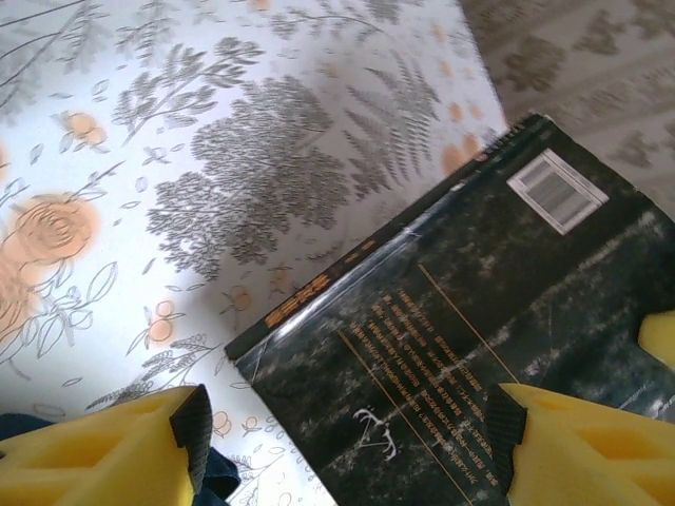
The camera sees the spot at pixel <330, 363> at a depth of 20 centimeters.
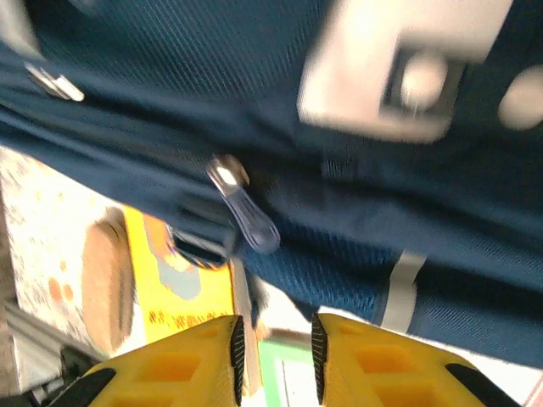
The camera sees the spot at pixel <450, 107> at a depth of 13 centimeters.
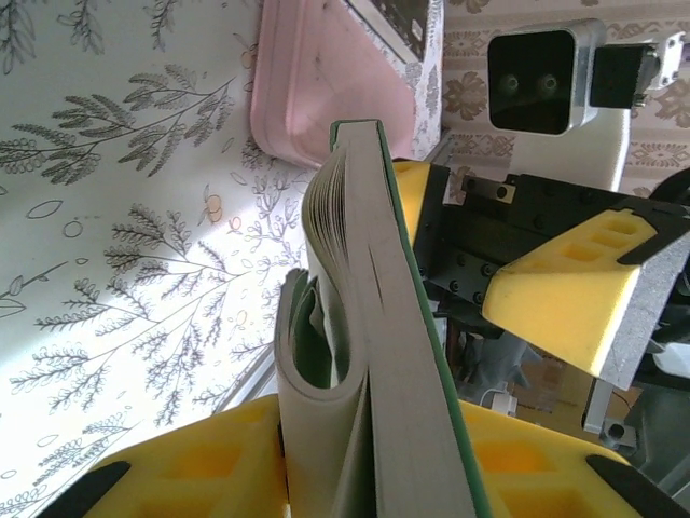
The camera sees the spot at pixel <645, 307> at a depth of 12 centimeters.
